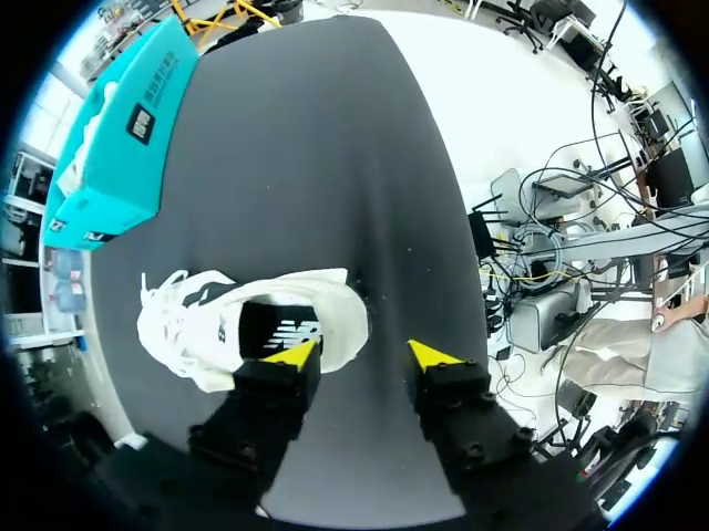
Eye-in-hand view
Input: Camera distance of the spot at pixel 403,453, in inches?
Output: approximately 9 inches
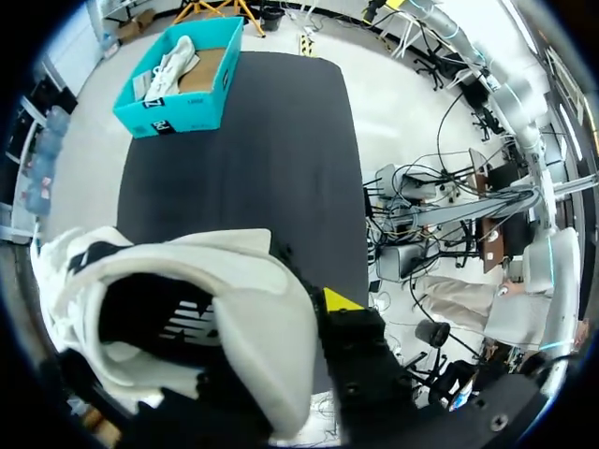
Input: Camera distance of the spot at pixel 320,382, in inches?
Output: approximately 17 inches
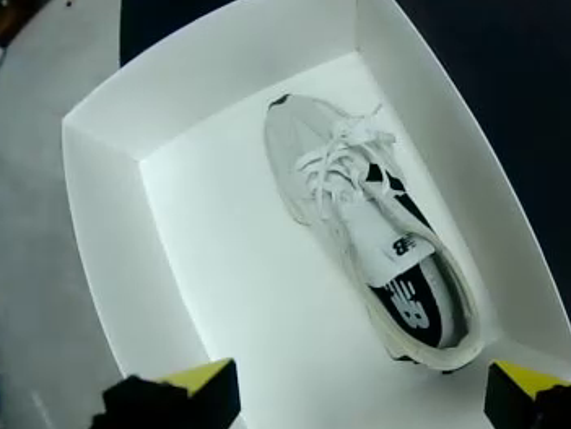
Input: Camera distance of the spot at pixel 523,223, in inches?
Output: approximately 7 inches
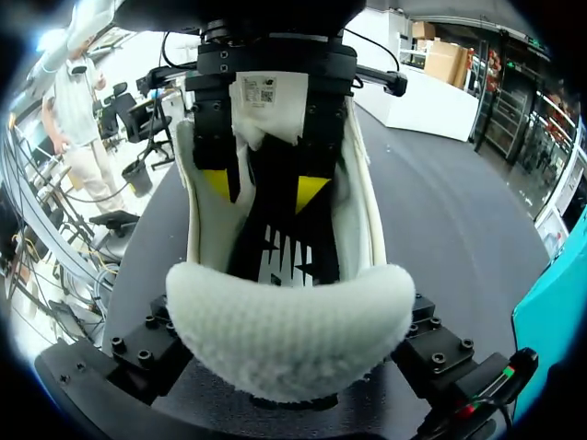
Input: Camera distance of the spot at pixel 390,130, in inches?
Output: approximately 13 inches
